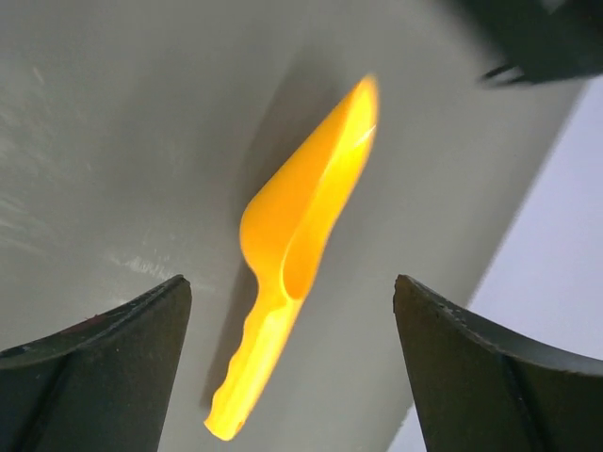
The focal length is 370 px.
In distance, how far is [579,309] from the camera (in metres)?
0.289

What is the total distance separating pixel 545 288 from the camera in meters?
0.314

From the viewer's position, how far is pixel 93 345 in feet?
0.255

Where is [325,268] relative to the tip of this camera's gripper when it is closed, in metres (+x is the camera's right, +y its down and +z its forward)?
(0.021, 0.008, 0.114)

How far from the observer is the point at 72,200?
0.603 ft

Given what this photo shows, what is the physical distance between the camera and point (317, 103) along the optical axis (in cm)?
22.4

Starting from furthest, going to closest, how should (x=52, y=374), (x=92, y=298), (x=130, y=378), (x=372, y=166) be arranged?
(x=372, y=166) > (x=92, y=298) > (x=130, y=378) > (x=52, y=374)

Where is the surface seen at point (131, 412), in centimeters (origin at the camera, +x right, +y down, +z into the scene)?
(-4.4, 4.7, 9.4)

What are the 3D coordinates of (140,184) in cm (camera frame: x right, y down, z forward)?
(-8.5, -2.4, 19.5)

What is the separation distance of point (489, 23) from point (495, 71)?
2.13 inches

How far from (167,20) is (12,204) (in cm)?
11.6

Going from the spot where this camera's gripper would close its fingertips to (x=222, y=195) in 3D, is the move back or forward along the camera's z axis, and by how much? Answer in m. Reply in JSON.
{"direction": "forward", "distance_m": 0.067}

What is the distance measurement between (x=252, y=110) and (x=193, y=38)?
47mm

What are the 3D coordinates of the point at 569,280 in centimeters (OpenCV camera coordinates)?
(22.2, 4.2, 30.2)

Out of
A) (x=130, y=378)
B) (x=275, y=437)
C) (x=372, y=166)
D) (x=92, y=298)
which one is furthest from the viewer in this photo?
(x=275, y=437)

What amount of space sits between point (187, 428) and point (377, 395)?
0.164 meters

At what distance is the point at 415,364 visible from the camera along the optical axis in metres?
0.121

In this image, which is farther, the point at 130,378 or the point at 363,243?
the point at 363,243

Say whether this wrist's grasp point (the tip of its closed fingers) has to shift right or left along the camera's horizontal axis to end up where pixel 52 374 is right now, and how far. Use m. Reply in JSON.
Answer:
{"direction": "left", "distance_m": 0.040}

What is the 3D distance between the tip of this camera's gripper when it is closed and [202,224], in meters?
0.089

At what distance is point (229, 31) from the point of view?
0.192m

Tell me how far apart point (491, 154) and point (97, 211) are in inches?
11.42

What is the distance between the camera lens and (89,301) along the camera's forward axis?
20.1cm

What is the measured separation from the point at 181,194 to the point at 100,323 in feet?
0.405

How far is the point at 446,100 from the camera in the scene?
0.266 meters

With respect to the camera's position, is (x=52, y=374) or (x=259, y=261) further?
(x=259, y=261)
